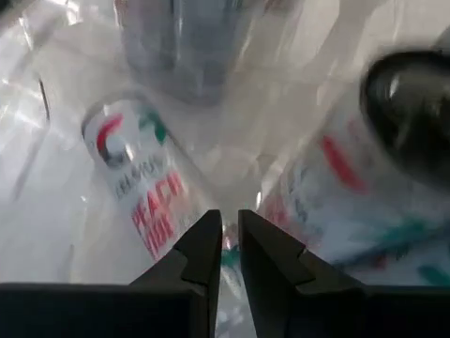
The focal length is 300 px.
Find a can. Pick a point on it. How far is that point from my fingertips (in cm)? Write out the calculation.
Where the fingertips would meet: pixel (233, 225), depth ~ 11.0 cm
Can: pixel (148, 172), depth ~ 18.3 cm
Ahead = object depth - fingertip depth = 18.3 - 11.0 = 7.3 cm
Right of the fingertips ~ -4.4 cm
Down from the fingertips ~ -1.9 cm
Total distance = sqrt(ahead**2 + right**2 + down**2) = sqrt(7.3**2 + (-4.4)**2 + (-1.9)**2) = 8.7 cm
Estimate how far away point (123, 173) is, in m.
0.188
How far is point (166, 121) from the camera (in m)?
0.263
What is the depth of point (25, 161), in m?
0.235
